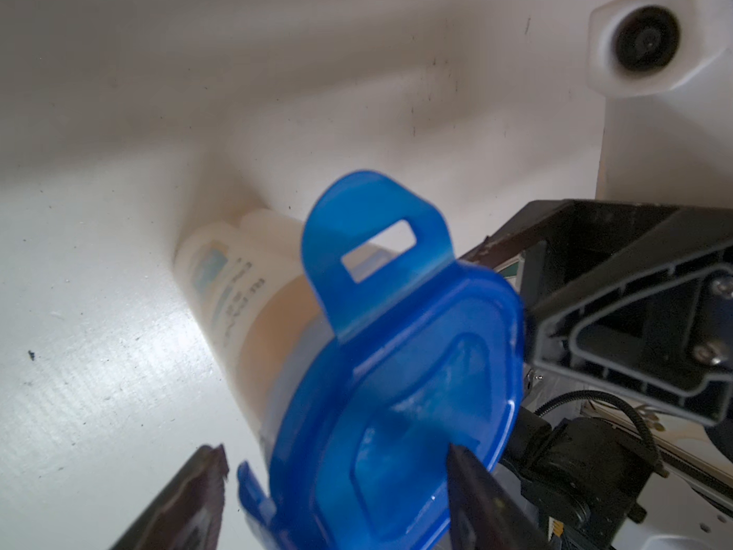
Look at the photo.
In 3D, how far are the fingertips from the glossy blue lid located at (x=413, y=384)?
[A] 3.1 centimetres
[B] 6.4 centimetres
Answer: A
